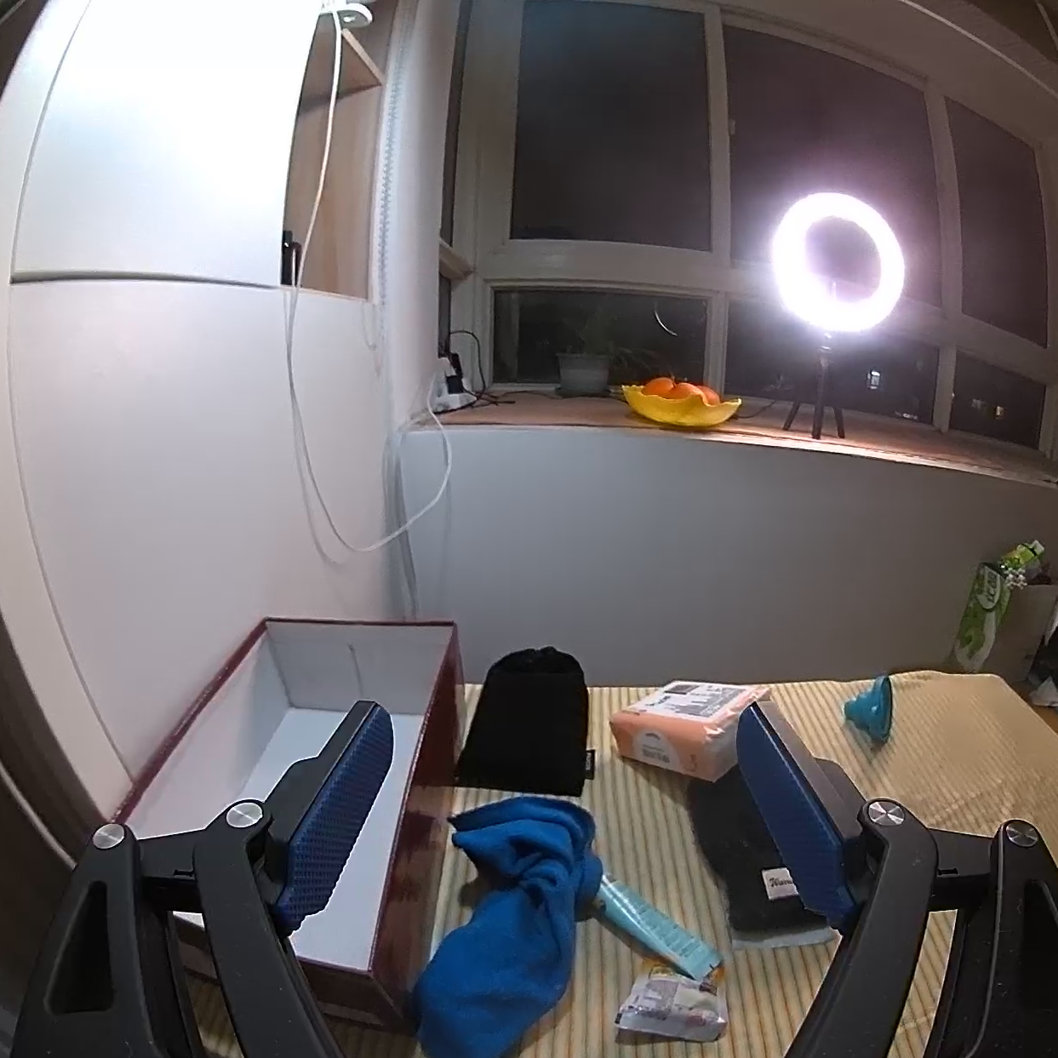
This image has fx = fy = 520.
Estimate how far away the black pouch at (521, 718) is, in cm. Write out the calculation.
True size ~ 10.0 cm
Endpoints: (473, 715), (588, 724)
Size in pixels = sqrt((588 - 473)**2 + (724 - 715)**2) = 115 px
Depth = focal length * true size / size in pixels = 520 * 10.0 / 115 = 45.2 cm
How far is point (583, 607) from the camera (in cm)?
87.9
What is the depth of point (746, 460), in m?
0.781
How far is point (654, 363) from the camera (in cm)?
136.2
